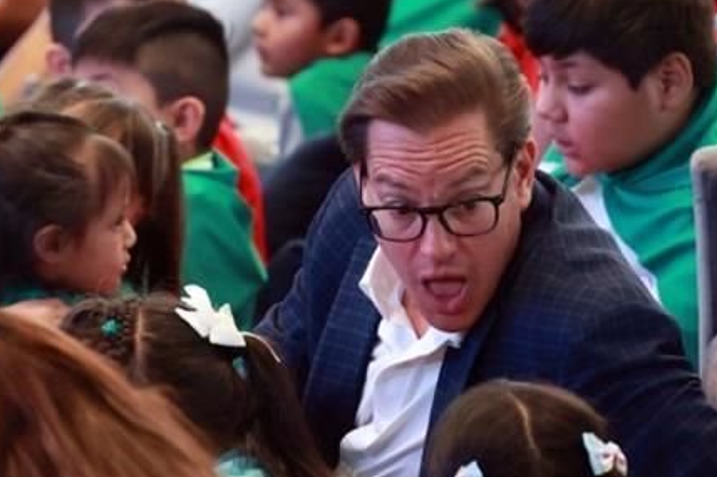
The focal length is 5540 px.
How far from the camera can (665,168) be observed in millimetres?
6882

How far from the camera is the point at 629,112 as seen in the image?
662cm

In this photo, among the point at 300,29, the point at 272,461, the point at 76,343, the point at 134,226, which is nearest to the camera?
the point at 76,343

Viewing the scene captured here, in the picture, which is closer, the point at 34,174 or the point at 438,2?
the point at 34,174

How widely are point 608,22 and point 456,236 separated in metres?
0.98

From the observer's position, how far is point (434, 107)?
5.50 metres

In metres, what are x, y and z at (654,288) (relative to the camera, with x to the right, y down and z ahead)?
(0.37, 0.06, 6.98)

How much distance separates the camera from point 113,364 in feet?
16.5

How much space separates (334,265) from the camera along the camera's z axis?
6111 mm

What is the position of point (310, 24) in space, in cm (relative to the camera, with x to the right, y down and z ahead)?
(-8, -36, 934)

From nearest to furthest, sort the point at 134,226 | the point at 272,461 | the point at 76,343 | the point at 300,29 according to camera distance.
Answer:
the point at 76,343, the point at 272,461, the point at 134,226, the point at 300,29

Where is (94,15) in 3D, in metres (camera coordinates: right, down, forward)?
(-0.40, -0.33, 8.32)

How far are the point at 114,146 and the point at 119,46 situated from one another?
1.49 metres

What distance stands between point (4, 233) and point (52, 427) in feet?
6.44

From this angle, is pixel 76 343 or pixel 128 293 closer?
pixel 76 343

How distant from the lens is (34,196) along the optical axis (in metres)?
6.18

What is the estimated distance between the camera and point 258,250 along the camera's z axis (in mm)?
8075

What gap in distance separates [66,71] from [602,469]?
11.9 ft

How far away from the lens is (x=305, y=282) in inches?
245

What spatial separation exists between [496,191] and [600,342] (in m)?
0.18

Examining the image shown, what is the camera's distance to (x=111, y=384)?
437cm

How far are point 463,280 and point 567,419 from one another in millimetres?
648
